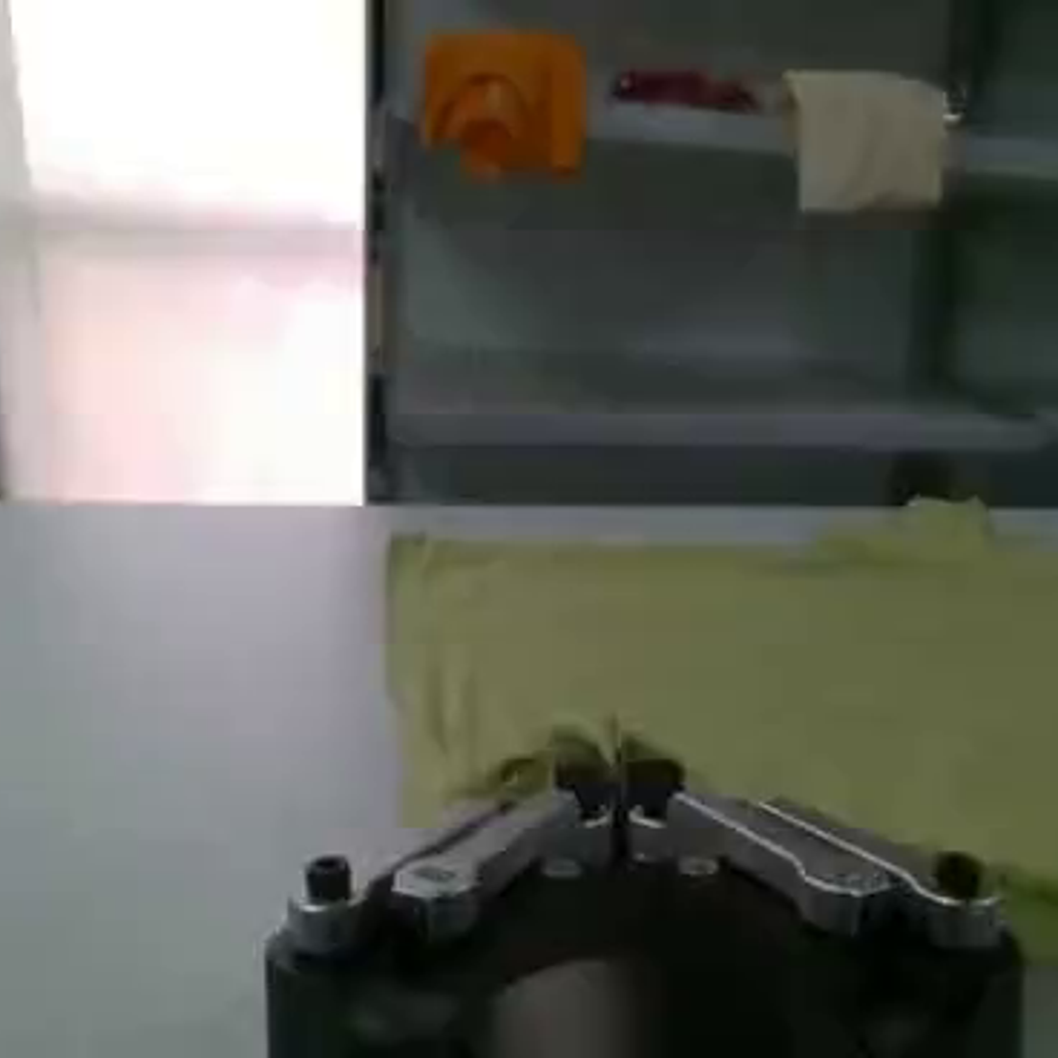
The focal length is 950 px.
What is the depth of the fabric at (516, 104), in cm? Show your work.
Actual span ~ 17.8 cm
Endpoints: (424, 104), (585, 104)
Span in the image = 585 - 424 = 161 px
Depth = focal length * actual span / span in the image = 950 * 17.8 / 161 = 105.0 cm
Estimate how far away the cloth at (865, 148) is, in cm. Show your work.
Actual span ~ 15.3 cm
Endpoints: (865, 73), (865, 208)
Span in the image = 208 - 73 = 135 px
Depth = focal length * actual span / span in the image = 950 * 15.3 / 135 = 107.7 cm
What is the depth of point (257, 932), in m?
0.271
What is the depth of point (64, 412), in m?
1.638
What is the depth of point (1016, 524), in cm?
68.7
